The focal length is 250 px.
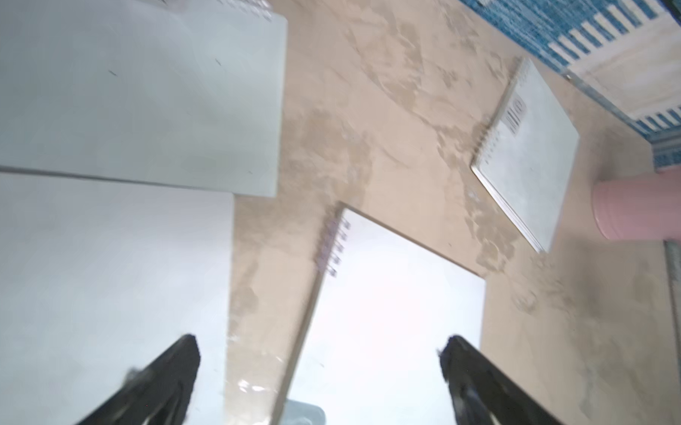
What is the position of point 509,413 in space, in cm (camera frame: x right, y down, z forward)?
(4.4, 4.9, 7.0)

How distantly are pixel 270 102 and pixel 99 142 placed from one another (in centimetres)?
11.7

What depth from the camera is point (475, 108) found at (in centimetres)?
32.2

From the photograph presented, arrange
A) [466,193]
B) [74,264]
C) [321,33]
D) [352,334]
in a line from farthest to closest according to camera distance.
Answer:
[466,193]
[321,33]
[352,334]
[74,264]

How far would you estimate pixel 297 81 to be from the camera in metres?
0.22

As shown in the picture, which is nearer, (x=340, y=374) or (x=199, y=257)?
(x=199, y=257)

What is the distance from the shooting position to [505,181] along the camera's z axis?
320mm

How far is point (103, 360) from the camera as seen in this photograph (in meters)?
0.14

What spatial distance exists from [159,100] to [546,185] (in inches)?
17.61

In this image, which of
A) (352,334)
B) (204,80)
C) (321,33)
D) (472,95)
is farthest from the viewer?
(472,95)

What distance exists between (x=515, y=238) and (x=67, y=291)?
0.41m

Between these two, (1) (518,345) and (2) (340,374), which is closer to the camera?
(2) (340,374)

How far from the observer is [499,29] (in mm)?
382

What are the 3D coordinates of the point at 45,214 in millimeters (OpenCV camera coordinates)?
(-171, 1, 134)

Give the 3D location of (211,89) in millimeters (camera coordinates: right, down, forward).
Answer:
(-98, -88, 182)

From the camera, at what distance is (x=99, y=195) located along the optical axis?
14.6cm

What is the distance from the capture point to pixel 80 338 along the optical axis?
133 millimetres

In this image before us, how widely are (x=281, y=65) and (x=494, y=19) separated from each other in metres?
0.35

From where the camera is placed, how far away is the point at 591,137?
0.45 meters

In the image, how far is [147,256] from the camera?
0.502ft

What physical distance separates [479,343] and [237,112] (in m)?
0.31

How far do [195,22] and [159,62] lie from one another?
4.3 centimetres

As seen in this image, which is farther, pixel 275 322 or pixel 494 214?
pixel 494 214
